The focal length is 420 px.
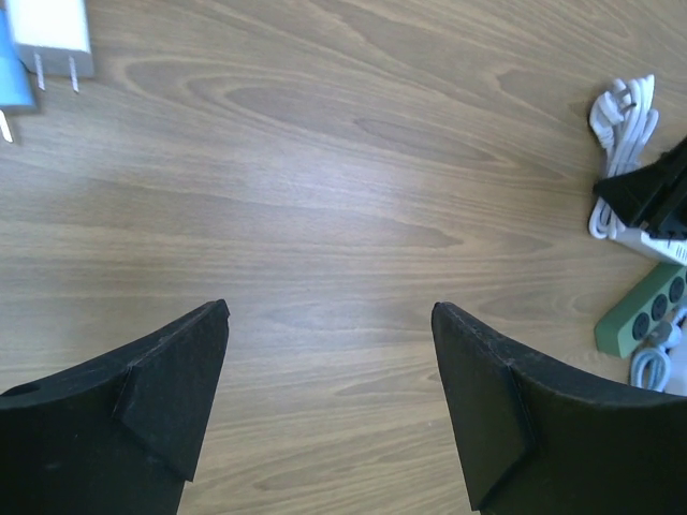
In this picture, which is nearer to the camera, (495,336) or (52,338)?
(495,336)

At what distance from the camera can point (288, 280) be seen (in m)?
0.306

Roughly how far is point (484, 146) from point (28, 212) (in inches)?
13.62

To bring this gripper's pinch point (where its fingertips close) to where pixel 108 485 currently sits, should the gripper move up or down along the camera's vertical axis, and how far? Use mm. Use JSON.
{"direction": "down", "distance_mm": 24}

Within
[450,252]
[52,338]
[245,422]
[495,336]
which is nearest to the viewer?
[495,336]

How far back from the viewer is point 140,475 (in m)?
0.086

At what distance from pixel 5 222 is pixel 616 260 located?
603 millimetres

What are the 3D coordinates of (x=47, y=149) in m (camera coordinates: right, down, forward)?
(-0.162, -0.062, 0.225)

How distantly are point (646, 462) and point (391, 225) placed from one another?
0.299 m

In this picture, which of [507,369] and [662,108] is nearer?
[507,369]

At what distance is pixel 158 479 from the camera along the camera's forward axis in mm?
95

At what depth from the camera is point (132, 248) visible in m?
0.252

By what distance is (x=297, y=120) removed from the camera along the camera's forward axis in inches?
11.46

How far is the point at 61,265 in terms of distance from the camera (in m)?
0.236

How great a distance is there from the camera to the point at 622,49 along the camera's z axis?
46.1 cm

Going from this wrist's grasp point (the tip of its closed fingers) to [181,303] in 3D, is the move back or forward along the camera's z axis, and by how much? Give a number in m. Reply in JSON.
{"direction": "forward", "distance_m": 0.122}

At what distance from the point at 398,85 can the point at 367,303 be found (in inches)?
6.85

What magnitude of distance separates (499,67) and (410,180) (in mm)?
142

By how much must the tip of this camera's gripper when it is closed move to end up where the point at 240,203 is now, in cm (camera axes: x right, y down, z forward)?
(-6.5, -5.7, 13.1)

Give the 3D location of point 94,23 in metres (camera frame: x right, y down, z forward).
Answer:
(-0.137, -0.131, 0.226)

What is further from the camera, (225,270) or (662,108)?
(662,108)

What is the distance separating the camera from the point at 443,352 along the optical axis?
0.137 m

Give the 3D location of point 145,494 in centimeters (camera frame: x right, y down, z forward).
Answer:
(-4.3, 4.9, 8.9)

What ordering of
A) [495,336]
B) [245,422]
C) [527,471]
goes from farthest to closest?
[245,422], [495,336], [527,471]

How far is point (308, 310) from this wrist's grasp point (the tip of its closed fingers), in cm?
17.2

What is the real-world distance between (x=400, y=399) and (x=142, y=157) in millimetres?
285

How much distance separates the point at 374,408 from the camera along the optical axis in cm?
36.5
